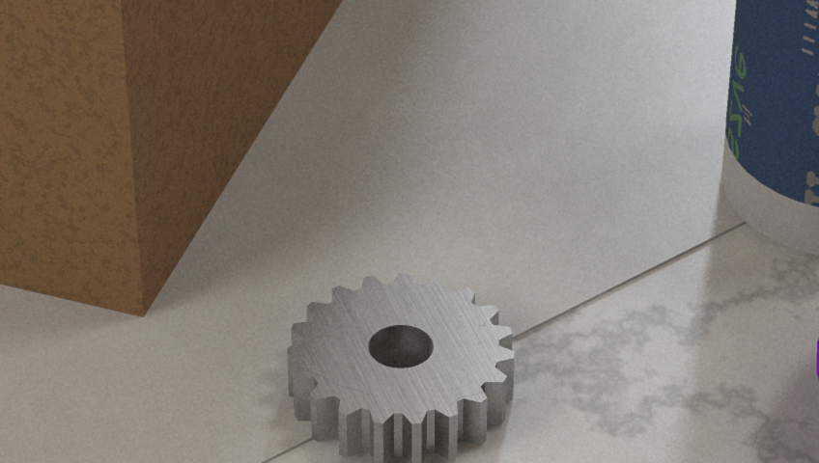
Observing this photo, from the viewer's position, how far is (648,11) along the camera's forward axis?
2.688ft

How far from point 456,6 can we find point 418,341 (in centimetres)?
14.9

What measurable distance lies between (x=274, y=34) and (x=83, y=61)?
103 millimetres

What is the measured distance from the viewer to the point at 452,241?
743 mm

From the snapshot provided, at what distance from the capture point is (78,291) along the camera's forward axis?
0.723 m

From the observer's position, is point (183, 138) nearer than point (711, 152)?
Yes

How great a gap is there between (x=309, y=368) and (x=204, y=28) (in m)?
0.090

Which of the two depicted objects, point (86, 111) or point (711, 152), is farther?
point (711, 152)

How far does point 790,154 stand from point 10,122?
0.186 metres

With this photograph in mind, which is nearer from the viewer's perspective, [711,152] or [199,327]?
[199,327]

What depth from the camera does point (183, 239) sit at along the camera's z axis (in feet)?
2.417

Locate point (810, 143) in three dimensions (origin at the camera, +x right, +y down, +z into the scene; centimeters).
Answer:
(9.6, -2.1, 71.9)

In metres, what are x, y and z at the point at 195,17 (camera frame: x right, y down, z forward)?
(-0.051, -0.051, 0.712)

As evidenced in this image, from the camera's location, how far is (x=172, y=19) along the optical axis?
27.42 inches

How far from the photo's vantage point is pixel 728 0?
2.701ft

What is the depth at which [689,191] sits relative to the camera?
0.759m

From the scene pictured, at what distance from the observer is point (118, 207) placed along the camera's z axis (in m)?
0.701
